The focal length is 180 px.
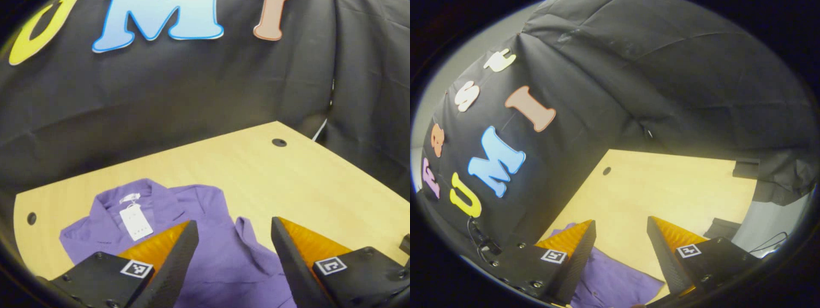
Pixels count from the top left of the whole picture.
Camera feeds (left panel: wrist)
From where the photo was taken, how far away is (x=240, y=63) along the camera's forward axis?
1.692 ft

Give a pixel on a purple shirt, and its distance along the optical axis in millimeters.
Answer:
[211,244], 290 millimeters

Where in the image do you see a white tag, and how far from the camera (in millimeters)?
(135, 221), 332 millimeters

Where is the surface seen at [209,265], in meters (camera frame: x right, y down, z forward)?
(-0.002, 0.224, 0.249)

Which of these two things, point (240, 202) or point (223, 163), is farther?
point (223, 163)

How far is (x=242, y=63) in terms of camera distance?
1.702ft

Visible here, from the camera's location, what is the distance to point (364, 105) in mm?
448

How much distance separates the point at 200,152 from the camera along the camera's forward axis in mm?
569

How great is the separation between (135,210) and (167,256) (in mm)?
323

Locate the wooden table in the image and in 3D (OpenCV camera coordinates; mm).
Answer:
(309, 177), at (300, 83, 432)

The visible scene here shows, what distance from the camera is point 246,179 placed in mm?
449

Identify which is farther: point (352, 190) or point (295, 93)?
point (295, 93)

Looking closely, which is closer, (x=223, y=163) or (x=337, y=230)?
(x=337, y=230)

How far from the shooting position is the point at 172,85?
486 millimetres

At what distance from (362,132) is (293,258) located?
76.8 centimetres

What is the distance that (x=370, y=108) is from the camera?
0.43 metres

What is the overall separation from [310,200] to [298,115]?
527mm

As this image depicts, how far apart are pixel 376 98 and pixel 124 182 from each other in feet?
3.19

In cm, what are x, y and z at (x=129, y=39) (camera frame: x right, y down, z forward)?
(-23.0, -35.1, 34.8)

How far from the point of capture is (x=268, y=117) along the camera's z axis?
72.7 centimetres
